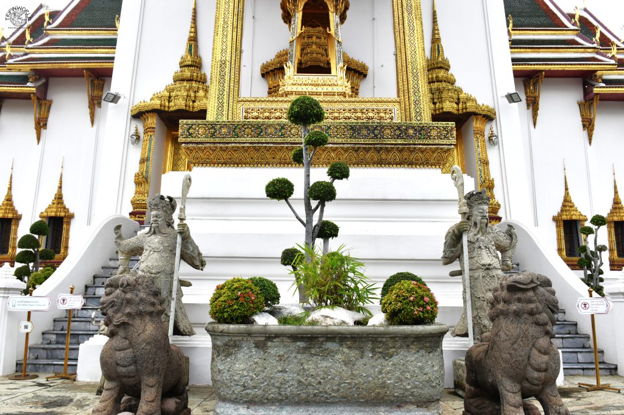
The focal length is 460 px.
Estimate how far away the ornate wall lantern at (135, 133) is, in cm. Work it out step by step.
Opposite edges: (137, 125), (131, 144)
Actual span: about 35.5 cm
Span in the image = sqrt((137 - 131)^2 + (144 - 125)^2) = 20 px
Distance = focal length * actual span / span in the image = 460 * 35.5 / 20 = 816.5 cm
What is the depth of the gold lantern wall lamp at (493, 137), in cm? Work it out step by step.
Opposite edges: (490, 125), (495, 145)
Actual span: about 38.1 cm
Span in the image = sqrt((495 - 490)^2 + (145 - 125)^2) = 21 px
Distance = focal length * actual span / span in the image = 460 * 38.1 / 21 = 834.6 cm
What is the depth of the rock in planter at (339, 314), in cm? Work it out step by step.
Opposite edges: (309, 315), (364, 316)
Actual span: about 32.5 cm
Span in the image = sqrt((364 - 309)^2 + (316 - 315)^2) = 55 px
Distance = focal length * actual span / span in the image = 460 * 32.5 / 55 = 271.8 cm
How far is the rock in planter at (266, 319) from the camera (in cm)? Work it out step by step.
Opposite edges: (251, 318), (276, 318)
Actual span: about 14.7 cm
Span in the image = 276 - 251 = 25 px
Distance = focal length * actual span / span in the image = 460 * 14.7 / 25 = 270.5 cm
